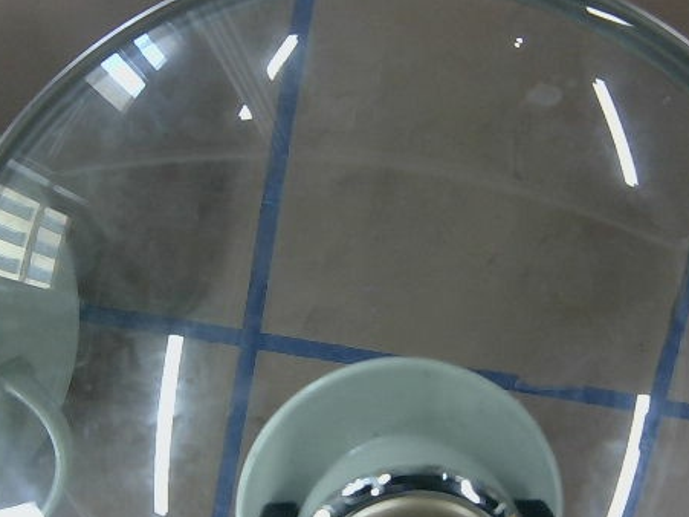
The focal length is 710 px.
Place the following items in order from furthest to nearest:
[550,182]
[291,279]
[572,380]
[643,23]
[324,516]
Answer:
[572,380] → [291,279] → [550,182] → [643,23] → [324,516]

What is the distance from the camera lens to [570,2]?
17.0 centimetres

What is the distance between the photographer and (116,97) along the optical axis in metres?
0.181

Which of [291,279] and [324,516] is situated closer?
[324,516]

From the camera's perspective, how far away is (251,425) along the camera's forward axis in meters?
0.370

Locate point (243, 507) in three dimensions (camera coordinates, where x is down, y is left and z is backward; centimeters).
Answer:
(5.2, 2.1, -14.6)

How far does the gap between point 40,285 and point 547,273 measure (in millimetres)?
269

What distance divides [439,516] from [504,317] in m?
0.282

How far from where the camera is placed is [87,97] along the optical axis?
0.177 m

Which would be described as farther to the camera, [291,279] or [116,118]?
[291,279]

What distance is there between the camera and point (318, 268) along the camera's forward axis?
36.5cm

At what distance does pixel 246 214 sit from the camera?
0.330 metres

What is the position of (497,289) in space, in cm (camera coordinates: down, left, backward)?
(1.7, -8.4, -38.6)

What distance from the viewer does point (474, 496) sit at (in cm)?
12.3

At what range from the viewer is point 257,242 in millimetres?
344

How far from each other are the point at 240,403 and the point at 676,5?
305 millimetres

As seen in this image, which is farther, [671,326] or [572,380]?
[572,380]

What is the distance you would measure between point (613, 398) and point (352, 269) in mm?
166

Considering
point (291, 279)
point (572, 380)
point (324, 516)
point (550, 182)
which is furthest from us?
point (572, 380)

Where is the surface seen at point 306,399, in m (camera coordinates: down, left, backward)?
(0.029, 0.008, -0.146)

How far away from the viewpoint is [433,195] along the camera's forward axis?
0.344 metres

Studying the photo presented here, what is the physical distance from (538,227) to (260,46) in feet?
0.749

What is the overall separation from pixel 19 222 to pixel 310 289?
0.199 meters
